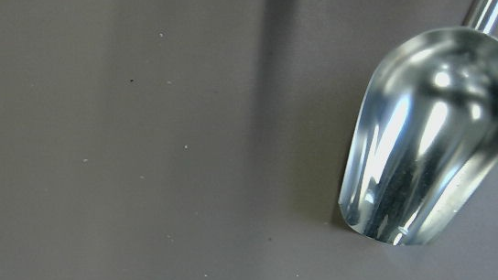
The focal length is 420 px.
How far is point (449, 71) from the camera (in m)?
0.28
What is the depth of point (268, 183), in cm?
32.5
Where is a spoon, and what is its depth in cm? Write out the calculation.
Pixel: (423, 150)
Edges: (402, 243), (454, 27)
Apparent size = √((454 − 402)² + (243 − 27)²) = 222 px
True size ≈ 14.4 cm
Distance = focal length × true size / apparent size = 420 × 14.4 / 222 = 27.2 cm
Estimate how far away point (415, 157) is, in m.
0.29
